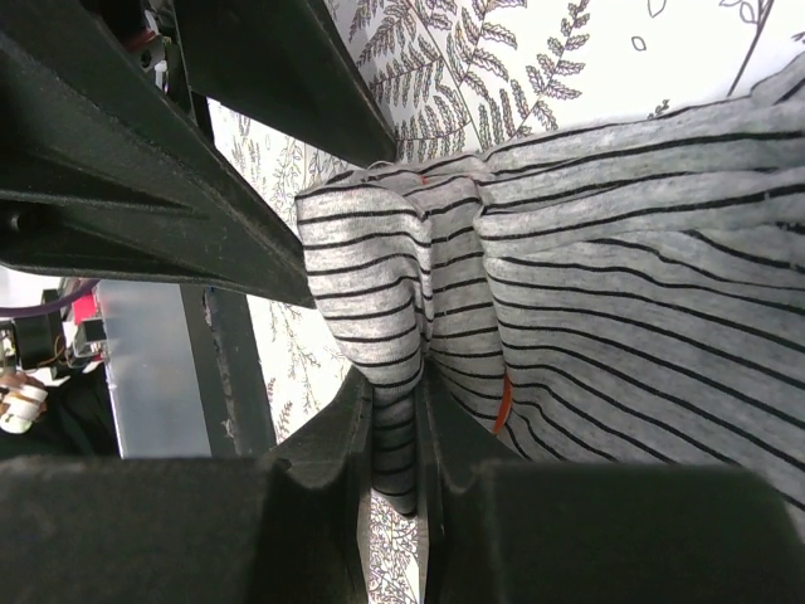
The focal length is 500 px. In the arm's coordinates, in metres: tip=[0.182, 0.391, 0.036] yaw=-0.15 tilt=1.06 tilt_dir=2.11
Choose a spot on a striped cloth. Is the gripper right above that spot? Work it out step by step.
Striped cloth: pixel (616, 267)
Going straight down, the gripper lands at: (441, 361)
Error right in the picture ~ 0.058 m
Error up in the picture ~ 0.033 m
Picture right, in the arm's axes = (cos(yaw), sin(yaw)) = (cos(-0.15), sin(-0.15)) = (0.989, -0.149)
Picture up, in the arm's axes = (-sin(yaw), cos(yaw)) = (0.149, 0.989)
Move = error right * picture right + error up * picture up = 0.058 * (0.989, -0.149) + 0.033 * (0.149, 0.989) = (0.062, 0.024) m
New position = tip + move = (0.182, 0.391) + (0.062, 0.024) = (0.244, 0.415) m
Length of the move = sqrt(0.062**2 + 0.024**2) = 0.066 m
Lined up (within 0.02 m)? 0.066 >= 0.02, so no
